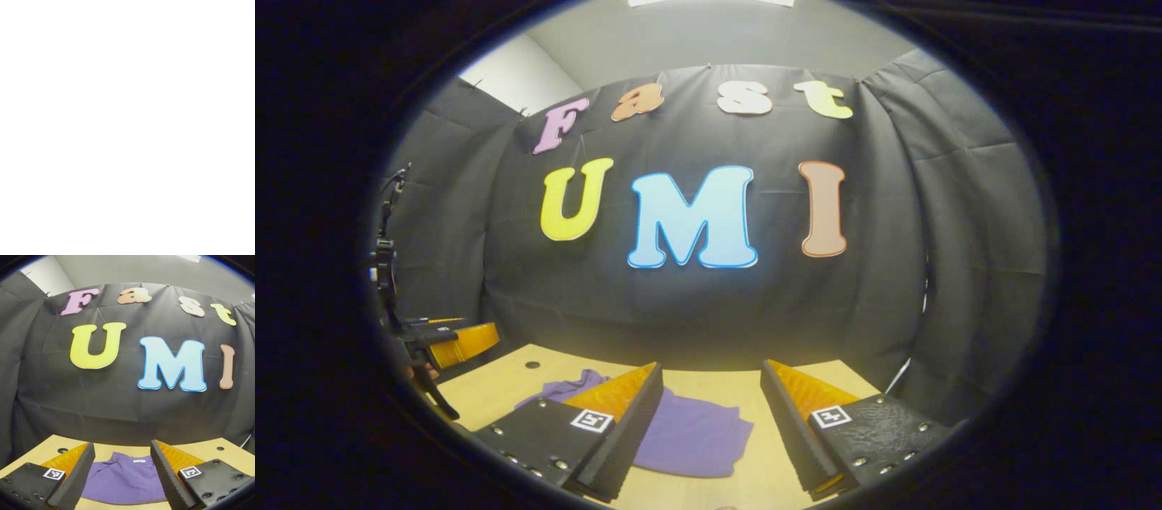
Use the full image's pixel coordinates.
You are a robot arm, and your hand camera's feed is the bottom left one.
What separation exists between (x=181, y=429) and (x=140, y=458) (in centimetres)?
31.8

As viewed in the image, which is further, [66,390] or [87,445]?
[66,390]

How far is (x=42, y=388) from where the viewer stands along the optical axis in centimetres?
70.3

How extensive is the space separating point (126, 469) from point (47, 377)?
0.79 meters

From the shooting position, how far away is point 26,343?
749mm

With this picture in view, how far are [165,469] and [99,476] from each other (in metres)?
0.44

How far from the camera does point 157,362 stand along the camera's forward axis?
2.167 feet

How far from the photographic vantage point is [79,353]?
2.327 ft

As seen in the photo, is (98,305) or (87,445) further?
(98,305)

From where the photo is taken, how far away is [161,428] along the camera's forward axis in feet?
2.11

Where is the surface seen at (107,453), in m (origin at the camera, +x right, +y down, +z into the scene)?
(-0.101, 0.425, 0.538)

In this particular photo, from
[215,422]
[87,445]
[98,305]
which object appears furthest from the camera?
[98,305]

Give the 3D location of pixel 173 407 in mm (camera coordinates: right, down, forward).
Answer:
(265, 156, 642)

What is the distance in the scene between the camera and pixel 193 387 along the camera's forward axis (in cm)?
63.2

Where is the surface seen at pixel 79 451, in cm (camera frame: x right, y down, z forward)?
(-5.2, 8.5, 10.4)

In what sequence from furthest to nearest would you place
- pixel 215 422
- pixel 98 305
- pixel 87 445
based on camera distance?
pixel 98 305 → pixel 215 422 → pixel 87 445

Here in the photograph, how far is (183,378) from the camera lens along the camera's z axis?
64.4cm

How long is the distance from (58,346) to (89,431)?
0.69m

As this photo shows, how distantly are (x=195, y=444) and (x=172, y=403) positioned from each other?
38.1 cm

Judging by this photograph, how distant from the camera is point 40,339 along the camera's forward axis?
29.28 inches

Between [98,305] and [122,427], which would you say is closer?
[122,427]

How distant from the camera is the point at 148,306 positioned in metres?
0.71

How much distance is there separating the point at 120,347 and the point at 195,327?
0.56 metres
